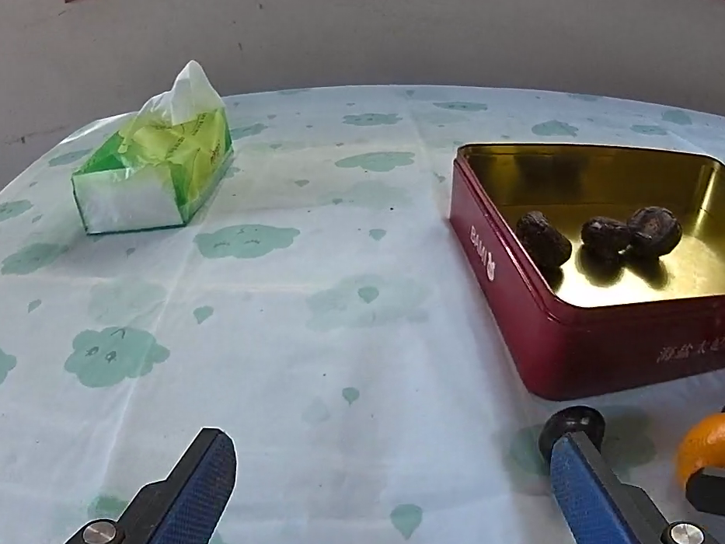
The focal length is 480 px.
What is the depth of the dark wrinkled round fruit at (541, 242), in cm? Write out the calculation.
Physical size ≈ 3.7 cm
Edges: (519, 219), (563, 264)
Size in the image = √((563 - 519)² + (264 - 219)²) = 63 px
Distance = focal length · physical size / size in the image = 480 · 3.7 / 63 = 28.2 cm
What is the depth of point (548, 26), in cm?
64.9
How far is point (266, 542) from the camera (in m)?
0.150
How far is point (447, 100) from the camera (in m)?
0.566
